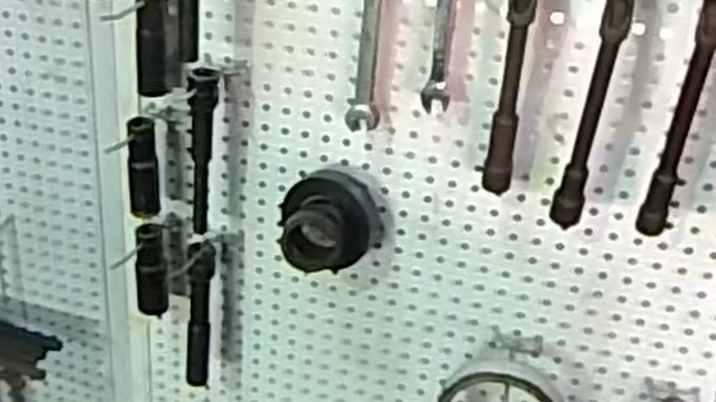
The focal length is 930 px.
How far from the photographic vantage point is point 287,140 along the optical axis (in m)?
0.704

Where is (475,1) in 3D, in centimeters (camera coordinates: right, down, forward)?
(7.4, -12.9, 62.2)

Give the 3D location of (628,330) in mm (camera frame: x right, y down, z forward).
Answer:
(191, 93, 700)

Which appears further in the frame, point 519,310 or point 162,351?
point 162,351

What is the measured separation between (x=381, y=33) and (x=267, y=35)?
0.084 m

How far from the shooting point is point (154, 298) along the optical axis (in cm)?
77.2

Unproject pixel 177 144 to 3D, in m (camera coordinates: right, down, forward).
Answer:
(-0.144, -0.046, 0.733)

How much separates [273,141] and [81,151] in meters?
0.185

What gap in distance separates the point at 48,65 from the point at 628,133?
1.451 ft

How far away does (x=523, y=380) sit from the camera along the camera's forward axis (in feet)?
2.160

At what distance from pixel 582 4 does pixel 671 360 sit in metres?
0.270

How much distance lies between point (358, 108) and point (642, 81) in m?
0.180

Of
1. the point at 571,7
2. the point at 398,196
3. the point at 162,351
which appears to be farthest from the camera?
the point at 162,351

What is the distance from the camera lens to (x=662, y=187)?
0.589 m

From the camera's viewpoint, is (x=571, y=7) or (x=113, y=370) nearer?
(x=571, y=7)

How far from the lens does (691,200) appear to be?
64.3 cm

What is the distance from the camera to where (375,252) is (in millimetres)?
726

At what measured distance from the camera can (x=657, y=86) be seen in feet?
2.028

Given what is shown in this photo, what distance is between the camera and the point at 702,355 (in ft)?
2.291

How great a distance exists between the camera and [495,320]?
72.8 centimetres

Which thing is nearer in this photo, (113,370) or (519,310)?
(519,310)

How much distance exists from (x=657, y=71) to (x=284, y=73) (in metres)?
0.247

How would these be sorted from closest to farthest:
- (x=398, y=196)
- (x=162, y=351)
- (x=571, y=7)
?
1. (x=571, y=7)
2. (x=398, y=196)
3. (x=162, y=351)
